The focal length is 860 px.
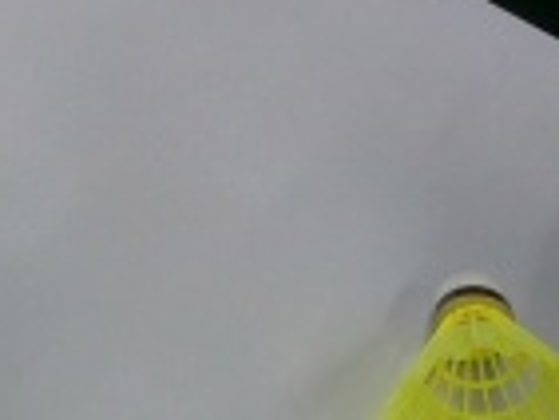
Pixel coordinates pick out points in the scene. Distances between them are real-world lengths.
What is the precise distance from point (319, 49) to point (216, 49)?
5.3 centimetres

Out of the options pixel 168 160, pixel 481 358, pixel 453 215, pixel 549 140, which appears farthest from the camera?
pixel 549 140

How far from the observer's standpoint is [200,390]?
0.873 feet

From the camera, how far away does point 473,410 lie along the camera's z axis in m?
0.29

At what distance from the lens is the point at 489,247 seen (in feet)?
1.17

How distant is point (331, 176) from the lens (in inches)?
13.91

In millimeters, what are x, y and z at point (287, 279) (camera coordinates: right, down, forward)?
(2, 25, 309)

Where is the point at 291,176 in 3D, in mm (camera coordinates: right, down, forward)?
(4, -14, 346)

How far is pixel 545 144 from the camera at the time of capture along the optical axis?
41.7cm

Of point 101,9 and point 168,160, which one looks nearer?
point 168,160

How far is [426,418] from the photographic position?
0.28m

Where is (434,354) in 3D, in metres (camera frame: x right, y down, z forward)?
(0.044, 0.042, 0.258)

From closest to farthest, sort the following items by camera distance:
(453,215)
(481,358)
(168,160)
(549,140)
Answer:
(481,358), (168,160), (453,215), (549,140)

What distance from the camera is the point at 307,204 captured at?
338mm

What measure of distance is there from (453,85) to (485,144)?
0.128ft

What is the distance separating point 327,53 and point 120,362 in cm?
20.4

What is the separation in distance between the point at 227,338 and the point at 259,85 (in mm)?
136

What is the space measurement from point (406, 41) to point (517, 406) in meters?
0.21

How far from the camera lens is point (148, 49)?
37.0cm

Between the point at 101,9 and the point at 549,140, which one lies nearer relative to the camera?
the point at 101,9

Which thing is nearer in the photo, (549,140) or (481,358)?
(481,358)

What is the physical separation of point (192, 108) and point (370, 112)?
0.278 feet

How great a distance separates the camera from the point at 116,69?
1.161 feet
